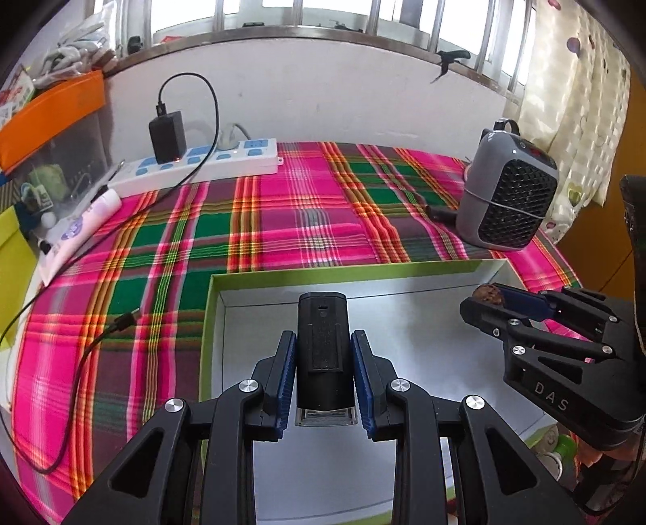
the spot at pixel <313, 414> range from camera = 9.4 centimetres
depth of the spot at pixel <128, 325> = 14.3 centimetres
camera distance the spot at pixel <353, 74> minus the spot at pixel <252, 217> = 11.3 centimetres
